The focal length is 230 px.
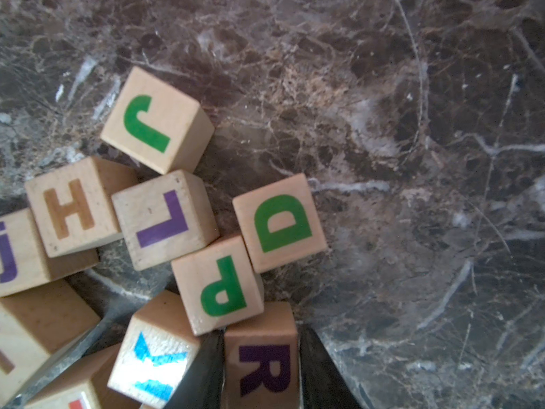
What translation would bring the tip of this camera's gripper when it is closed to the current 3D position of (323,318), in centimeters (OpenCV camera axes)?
(3.1, 0.3, 2.6)

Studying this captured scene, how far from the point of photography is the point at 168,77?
4.56 inches

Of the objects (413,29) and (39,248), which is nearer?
(39,248)

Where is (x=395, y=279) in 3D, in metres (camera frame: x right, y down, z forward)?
(0.063, 0.036, 0.122)

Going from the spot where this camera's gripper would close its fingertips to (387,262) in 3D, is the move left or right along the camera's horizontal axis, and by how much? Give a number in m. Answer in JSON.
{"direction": "right", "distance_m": 0.064}

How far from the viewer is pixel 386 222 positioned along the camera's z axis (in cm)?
12.1

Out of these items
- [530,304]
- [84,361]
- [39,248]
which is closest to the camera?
[39,248]

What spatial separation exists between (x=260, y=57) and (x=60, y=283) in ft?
0.481

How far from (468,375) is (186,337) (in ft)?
0.474

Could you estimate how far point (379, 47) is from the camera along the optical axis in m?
0.121

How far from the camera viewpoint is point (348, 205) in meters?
0.120

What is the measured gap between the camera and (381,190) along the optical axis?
0.121 meters

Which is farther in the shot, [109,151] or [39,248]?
[109,151]

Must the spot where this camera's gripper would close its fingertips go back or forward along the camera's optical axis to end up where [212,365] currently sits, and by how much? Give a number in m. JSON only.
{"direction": "back", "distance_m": 0.023}

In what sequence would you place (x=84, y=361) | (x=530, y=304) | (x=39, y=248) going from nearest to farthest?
(x=39, y=248), (x=84, y=361), (x=530, y=304)

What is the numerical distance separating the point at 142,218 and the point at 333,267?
9.2 cm

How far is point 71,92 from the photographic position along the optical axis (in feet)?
0.372

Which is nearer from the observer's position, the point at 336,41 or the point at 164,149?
the point at 164,149

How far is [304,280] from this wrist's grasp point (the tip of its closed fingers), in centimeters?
3.7

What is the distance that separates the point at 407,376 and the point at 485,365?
0.041m

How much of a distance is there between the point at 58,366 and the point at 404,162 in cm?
20.5

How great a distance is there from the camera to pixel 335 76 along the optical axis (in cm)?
12.0

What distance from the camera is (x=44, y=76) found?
0.113 meters

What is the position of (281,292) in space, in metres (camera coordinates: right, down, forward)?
(0.004, 0.043, 0.119)

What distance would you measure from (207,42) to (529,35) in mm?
163

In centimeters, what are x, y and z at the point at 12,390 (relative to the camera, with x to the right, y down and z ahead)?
(-10.4, 6.9, 8.3)

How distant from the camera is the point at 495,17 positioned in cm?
12.4
